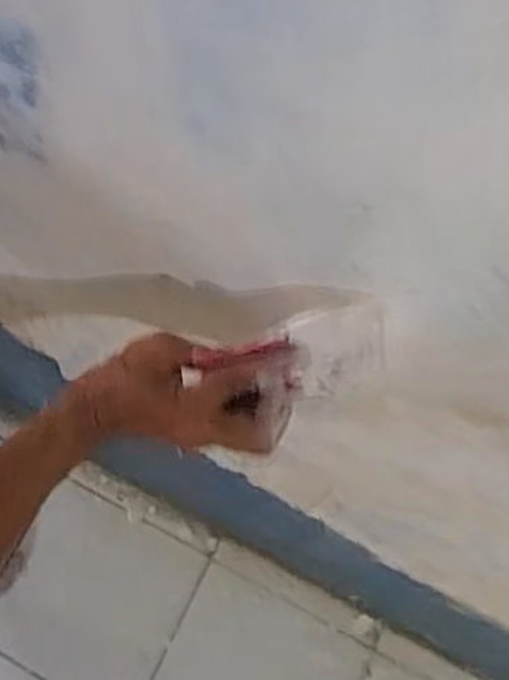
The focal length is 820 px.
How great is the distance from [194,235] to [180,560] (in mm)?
1010

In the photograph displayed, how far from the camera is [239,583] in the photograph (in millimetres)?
1420

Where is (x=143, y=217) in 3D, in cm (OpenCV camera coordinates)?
(-7.2, -7.9, 51.5)

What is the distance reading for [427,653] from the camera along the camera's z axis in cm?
145.0

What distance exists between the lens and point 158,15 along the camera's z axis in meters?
0.346

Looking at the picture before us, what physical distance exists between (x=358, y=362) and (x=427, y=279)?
109 millimetres

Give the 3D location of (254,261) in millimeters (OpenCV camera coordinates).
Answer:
(-2, -49, 506)

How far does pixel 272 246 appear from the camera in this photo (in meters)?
0.477

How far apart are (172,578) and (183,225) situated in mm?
1022

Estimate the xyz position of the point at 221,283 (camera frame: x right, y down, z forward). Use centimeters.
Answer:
(-2.4, -3.9, 55.9)

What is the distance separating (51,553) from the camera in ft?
4.529

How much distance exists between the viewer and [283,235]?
1.512 feet

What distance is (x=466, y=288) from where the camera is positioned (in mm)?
433

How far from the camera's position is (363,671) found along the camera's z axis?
54.28 inches

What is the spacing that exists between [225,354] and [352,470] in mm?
331

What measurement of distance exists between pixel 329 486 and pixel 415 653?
69.8 cm

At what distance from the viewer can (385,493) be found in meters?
0.814
